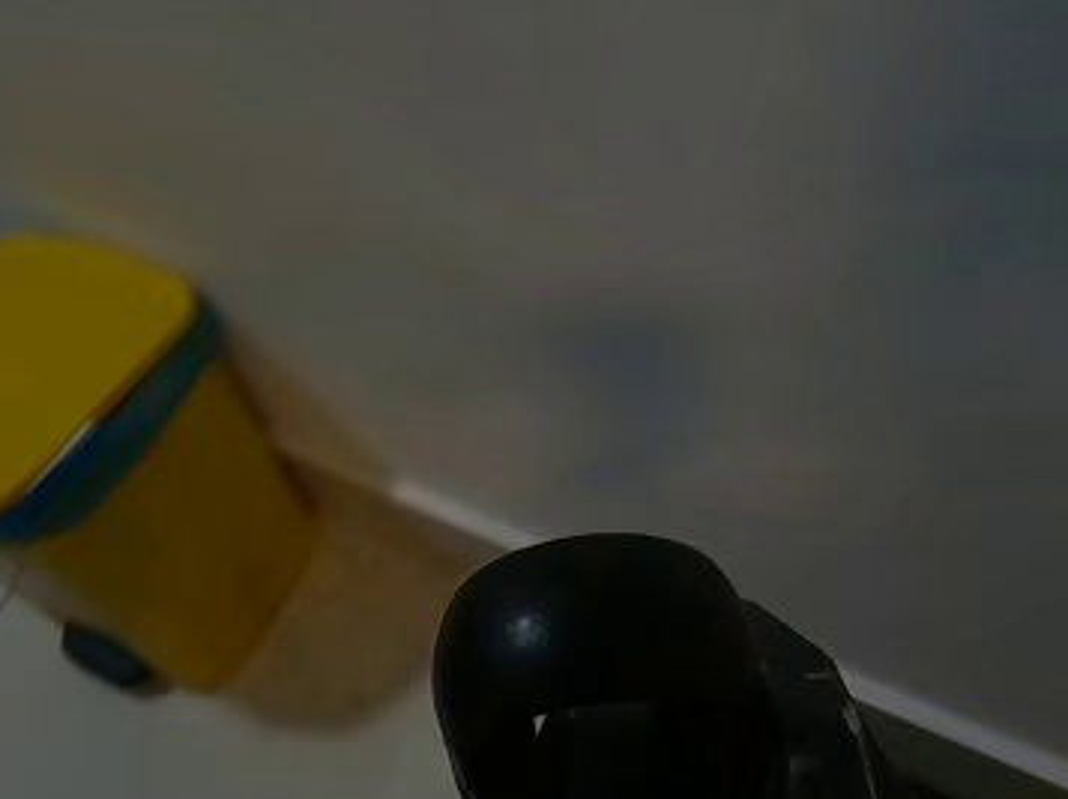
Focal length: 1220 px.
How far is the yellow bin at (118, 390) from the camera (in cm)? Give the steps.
True size ~ 19.3 cm
Opposite edges: (16, 551), (187, 284)
Size in pixels = sqrt((187 - 16)**2 + (551 - 284)**2) = 317 px
Distance = focal length * true size / size in pixels = 1220 * 19.3 / 317 = 74.3 cm
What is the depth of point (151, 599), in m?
0.81
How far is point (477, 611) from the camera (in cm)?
9.8
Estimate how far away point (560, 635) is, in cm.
8.6
